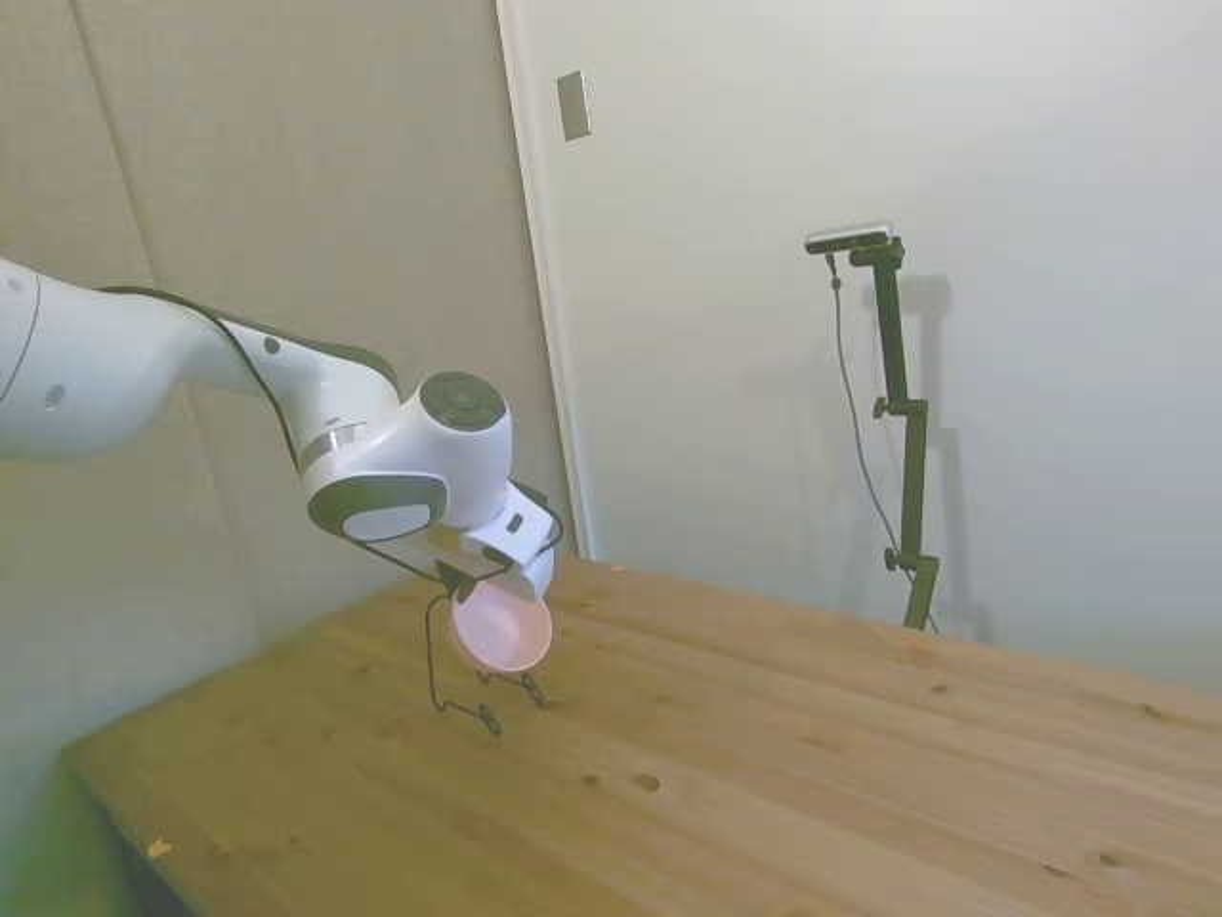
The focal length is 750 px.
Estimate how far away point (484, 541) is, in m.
0.697
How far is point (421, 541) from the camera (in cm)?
78.3
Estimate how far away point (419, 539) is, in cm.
78.2
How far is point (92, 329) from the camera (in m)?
0.436
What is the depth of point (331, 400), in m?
0.627
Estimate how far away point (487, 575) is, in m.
0.774
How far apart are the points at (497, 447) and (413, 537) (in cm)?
21.6
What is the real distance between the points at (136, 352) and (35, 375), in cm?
5.7
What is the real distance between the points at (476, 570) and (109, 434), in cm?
38.3
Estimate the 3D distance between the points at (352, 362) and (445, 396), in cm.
11.2
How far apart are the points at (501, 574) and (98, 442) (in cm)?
38.6
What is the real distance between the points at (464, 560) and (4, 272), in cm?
45.3
